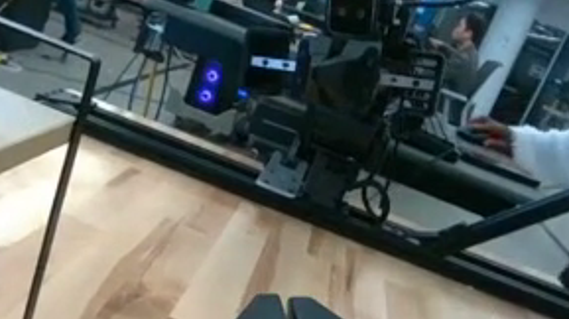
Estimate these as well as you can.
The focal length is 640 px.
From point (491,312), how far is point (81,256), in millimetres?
About 401mm, straight-line.
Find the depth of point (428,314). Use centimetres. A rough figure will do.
58cm or so.
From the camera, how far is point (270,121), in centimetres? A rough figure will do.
76cm.
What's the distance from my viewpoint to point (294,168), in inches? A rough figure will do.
It's roughly 29in from the lens.
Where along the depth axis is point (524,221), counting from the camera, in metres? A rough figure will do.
I'd say 0.74m.
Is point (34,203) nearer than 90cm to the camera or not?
Yes.
